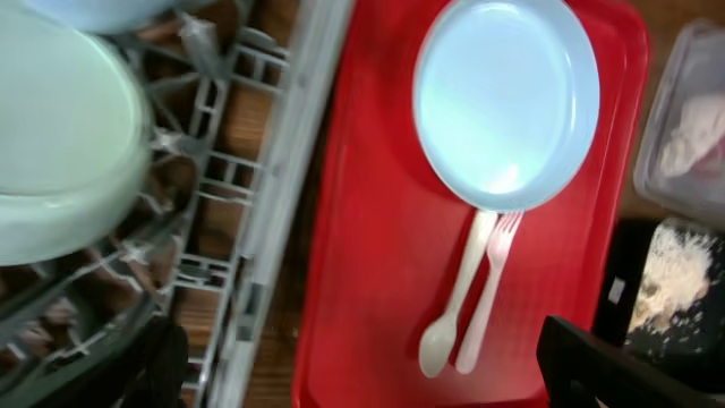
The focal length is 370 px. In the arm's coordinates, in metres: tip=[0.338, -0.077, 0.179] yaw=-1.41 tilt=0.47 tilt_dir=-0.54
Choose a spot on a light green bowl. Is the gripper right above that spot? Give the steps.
Light green bowl: at (57, 135)
Going straight down, the gripper lands at: (283, 224)
Offset right in the image ≈ -0.099 m
Offset up in the image ≈ 0.054 m
Image right, in the arm's axes = (cos(yaw), sin(yaw)) = (cos(-1.41), sin(-1.41)) = (0.160, -0.987)
Image up, in the arm's axes = (-sin(yaw), cos(yaw)) = (0.987, 0.160)
Move = offset right * image right + offset up * image up = -0.099 * (0.160, -0.987) + 0.054 * (0.987, 0.160) = (0.037, 0.106) m
Target = tip + move = (0.338, -0.077) + (0.037, 0.106) = (0.375, 0.029) m
Distance to move = sqrt(0.037^2 + 0.106^2) = 0.112 m
Lined up (within 0.02 m)? 0.112 >= 0.02, so no
